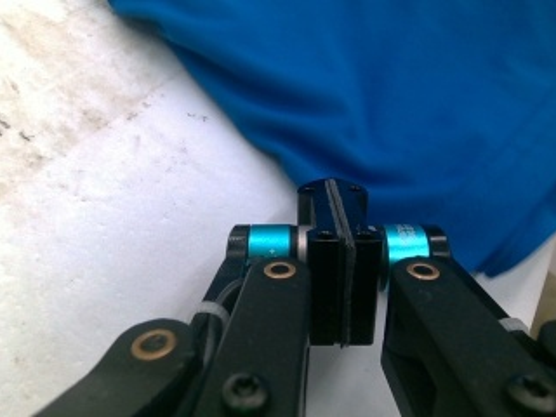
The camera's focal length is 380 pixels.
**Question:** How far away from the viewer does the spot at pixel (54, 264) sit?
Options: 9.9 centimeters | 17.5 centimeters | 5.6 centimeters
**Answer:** 9.9 centimeters

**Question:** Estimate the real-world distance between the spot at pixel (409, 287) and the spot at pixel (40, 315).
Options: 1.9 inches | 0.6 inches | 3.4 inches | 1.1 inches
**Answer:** 3.4 inches

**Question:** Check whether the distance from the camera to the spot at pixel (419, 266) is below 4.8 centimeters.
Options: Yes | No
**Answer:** No

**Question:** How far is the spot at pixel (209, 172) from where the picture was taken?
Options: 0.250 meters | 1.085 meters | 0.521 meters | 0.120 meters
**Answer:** 0.120 meters

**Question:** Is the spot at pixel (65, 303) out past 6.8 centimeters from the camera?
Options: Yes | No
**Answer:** Yes

